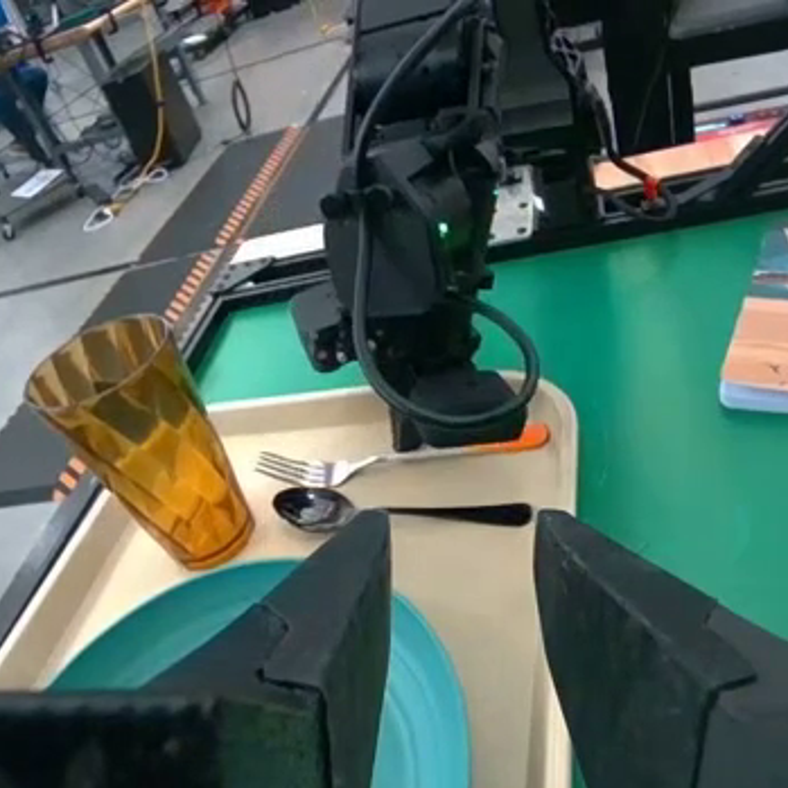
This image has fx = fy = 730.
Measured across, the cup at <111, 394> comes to eight centimetres.
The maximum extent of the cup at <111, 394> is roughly eighteen centimetres.
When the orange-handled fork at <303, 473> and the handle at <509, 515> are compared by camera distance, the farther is the orange-handled fork.
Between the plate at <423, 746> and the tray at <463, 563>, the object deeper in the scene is the tray.
